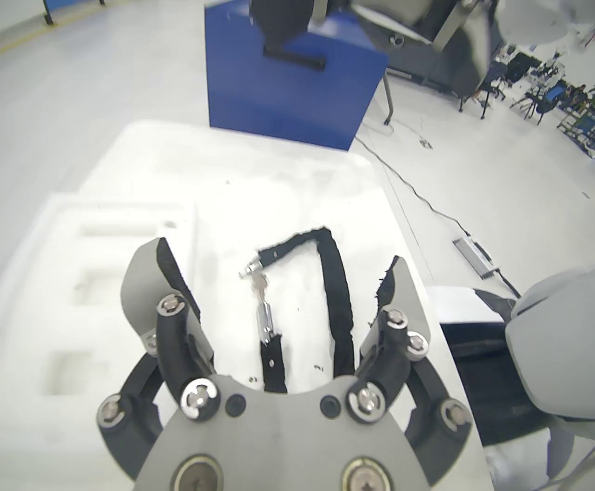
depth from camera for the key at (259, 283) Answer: Roughly 32.4 centimetres from the viewpoint.
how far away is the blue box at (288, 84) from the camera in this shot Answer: That's 51.9 centimetres.
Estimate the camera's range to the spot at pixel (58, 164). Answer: Around 113.6 centimetres.
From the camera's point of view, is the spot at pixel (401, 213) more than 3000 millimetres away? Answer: no
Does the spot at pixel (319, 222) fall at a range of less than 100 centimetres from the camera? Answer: yes
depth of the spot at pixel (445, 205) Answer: About 169.5 centimetres from the camera.
